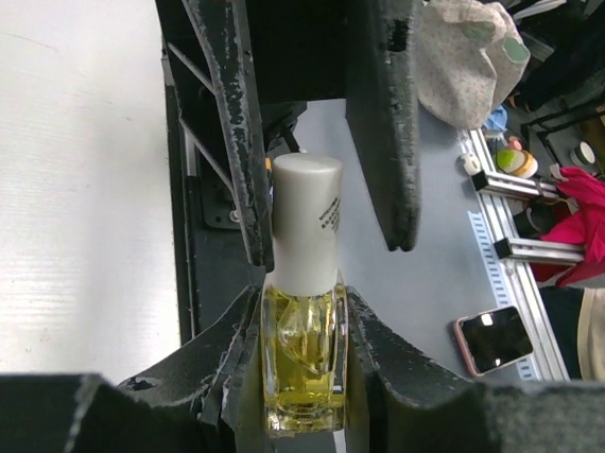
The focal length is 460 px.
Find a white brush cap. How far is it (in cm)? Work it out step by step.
Pixel: (306, 172)
Edges: (273, 224), (339, 225)
Size in the image = sqrt((339 - 273)^2 + (225 - 224)^2) = 66 px
Physical size: about 1.6 cm
Distance = focal length * physical size / size in the image = 460 * 1.6 / 66 = 11.2 cm
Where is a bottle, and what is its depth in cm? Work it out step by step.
Pixel: (303, 296)
Edges: (304, 154), (304, 432)
Size in the image = 432 - 154 = 278 px
Physical size: about 6.9 cm
Distance = focal length * physical size / size in the image = 460 * 6.9 / 278 = 11.4 cm
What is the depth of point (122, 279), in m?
0.410
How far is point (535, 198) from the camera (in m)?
0.875
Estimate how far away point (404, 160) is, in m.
0.101
